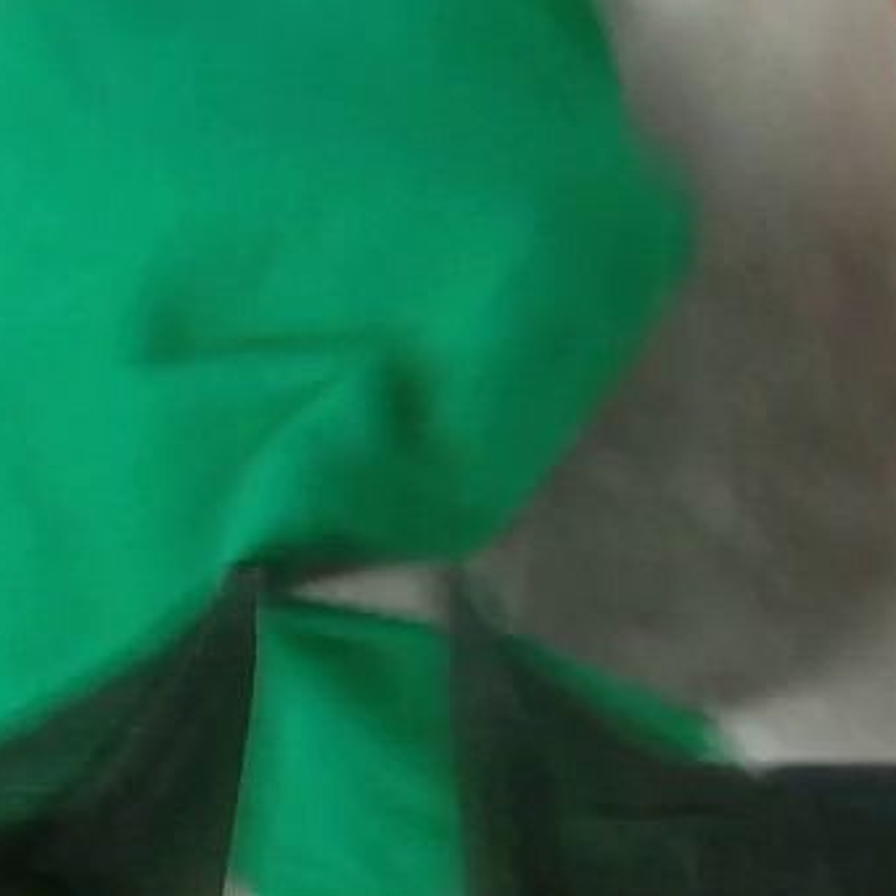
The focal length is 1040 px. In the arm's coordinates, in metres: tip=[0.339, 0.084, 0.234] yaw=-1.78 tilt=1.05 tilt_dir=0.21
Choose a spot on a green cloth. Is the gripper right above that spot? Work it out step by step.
Green cloth: pixel (292, 27)
Going straight down, the gripper lands at: (779, 539)
Gap right in the picture ≈ -0.126 m
Gap up in the picture ≈ 0.165 m
Picture right, in the arm's axes = (cos(yaw), sin(yaw)) = (cos(-1.78), sin(-1.78)) = (-0.208, -0.978)
Picture up, in the arm's axes = (-sin(yaw), cos(yaw)) = (0.978, -0.208)
Move = gap right × picture right + gap up × picture up = -0.126 × (-0.208, -0.978) + 0.165 × (0.978, -0.208) = (0.188, 0.089) m
Target = tip + move = (0.339, 0.084) + (0.188, 0.089) = (0.527, 0.173) m
Distance to move = √(0.188² + 0.089²) = 0.208 m
Lined up (within 0.02 m)? 0.208 ≥ 0.02, so no
